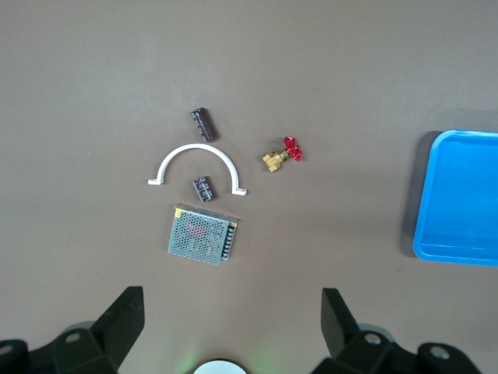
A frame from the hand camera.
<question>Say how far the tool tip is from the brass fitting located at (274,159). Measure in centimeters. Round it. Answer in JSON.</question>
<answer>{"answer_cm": 45}</answer>
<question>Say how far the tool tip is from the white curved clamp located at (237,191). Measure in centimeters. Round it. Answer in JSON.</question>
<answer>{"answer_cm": 45}</answer>
